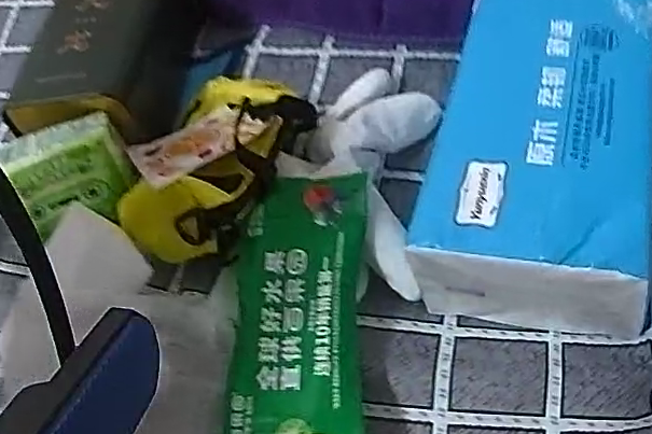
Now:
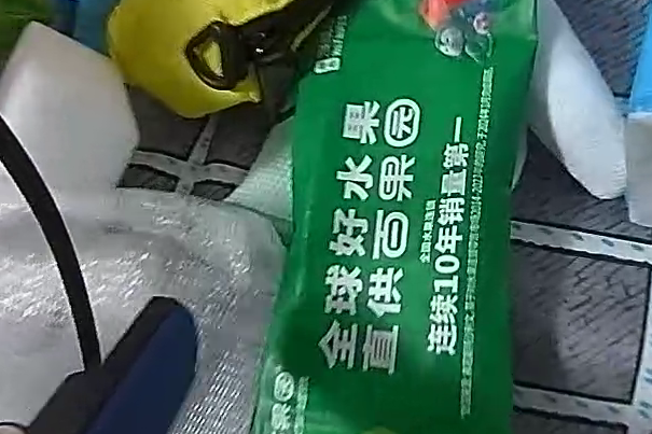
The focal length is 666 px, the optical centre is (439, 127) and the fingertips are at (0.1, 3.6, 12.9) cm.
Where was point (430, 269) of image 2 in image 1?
[314, 334]
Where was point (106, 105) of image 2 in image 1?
[121, 253]
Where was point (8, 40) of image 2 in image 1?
[58, 212]
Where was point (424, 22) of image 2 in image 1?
[306, 207]
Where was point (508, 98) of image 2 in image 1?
[352, 247]
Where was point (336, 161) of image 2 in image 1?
[261, 282]
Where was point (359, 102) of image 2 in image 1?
[273, 251]
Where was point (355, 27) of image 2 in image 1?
[268, 210]
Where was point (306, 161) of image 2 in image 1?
[245, 283]
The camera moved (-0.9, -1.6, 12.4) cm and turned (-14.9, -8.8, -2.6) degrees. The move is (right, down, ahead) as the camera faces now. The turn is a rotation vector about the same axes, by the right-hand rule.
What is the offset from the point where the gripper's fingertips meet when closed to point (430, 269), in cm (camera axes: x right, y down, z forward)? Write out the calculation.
In image 1: (314, 334)
Lens distortion: too large to triangulate
Depth ≈ 12.9 cm
Right of the camera = (x - centre x) * depth / focal length = (430 - 439) * 12.9 / 666 = -0.2 cm
Down from the camera = (y - centre y) * depth / focal length = (269 - 127) * 12.9 / 666 = 2.8 cm
From the fingertips = (right, down, depth) - fingertips = (-0.2, 2.8, 12.9) - (0.1, 3.6, 12.9) = (-0.3, -0.8, 0.0) cm
Would the fingertips close on that exact spot? yes
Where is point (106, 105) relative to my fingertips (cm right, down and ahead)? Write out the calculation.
In image 1: (121, 253)
Lens distortion: too large to triangulate
Depth ≈ 13.5 cm
Right of the camera ≈ -7.4 cm
Down from the camera ≈ -0.5 cm
From the fingertips = (right, down, depth) - fingertips = (-7.4, -0.5, 13.5) - (0.1, 3.6, 12.9) = (-7.5, -4.1, 0.6) cm
Would the fingertips close on that exact spot? no
